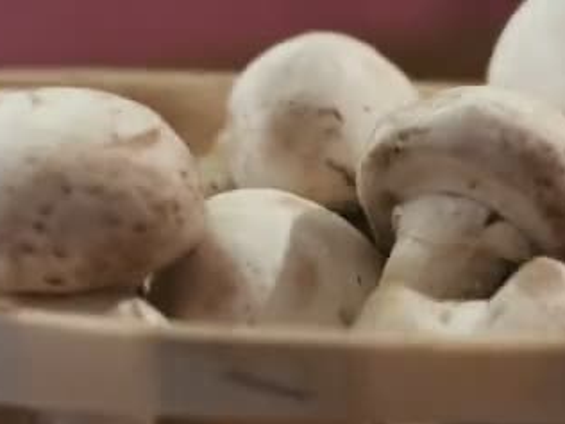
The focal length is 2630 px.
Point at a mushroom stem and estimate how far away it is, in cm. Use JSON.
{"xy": [453, 247], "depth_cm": 50.4}
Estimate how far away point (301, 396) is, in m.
0.456
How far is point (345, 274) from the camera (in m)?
0.514
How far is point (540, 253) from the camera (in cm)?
50.3
